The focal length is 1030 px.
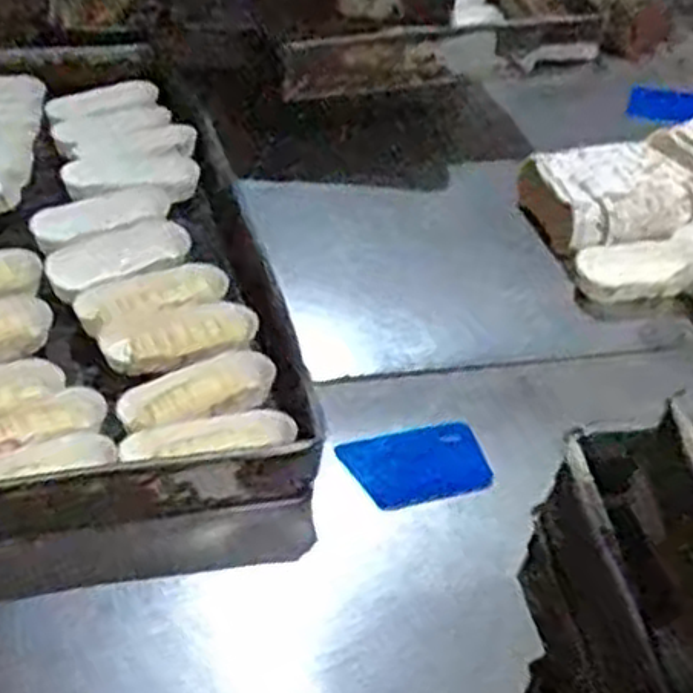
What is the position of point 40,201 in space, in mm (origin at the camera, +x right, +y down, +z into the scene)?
(-367, -172, 1251)

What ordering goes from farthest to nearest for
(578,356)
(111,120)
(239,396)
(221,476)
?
(111,120) → (578,356) → (239,396) → (221,476)

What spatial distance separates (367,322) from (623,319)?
0.922 ft

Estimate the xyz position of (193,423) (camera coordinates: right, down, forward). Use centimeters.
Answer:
(-14.2, 7.2, 95.4)

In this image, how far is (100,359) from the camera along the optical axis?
103.7 cm

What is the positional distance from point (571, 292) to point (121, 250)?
50.9 centimetres

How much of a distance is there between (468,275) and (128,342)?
422 mm

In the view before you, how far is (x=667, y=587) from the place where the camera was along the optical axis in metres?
0.55

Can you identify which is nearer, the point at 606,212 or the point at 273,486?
the point at 273,486

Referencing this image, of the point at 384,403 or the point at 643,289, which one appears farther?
the point at 643,289

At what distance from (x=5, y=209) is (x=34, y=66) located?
39.7 centimetres

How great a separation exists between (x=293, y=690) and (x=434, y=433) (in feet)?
1.07

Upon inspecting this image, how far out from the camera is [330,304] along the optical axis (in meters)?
1.21

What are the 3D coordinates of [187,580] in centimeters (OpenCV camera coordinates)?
(-13.2, 19.3, 83.2)

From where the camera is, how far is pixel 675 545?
0.55 meters

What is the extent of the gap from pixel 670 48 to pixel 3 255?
1.17 meters

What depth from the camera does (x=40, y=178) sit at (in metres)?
1.31

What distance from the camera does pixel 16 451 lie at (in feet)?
2.97

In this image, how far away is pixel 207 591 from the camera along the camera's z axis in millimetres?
825

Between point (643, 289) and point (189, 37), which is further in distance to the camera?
point (189, 37)

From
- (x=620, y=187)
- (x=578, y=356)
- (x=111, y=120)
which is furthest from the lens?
(x=111, y=120)

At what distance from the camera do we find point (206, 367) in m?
1.02

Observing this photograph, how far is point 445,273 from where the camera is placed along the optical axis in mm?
1247
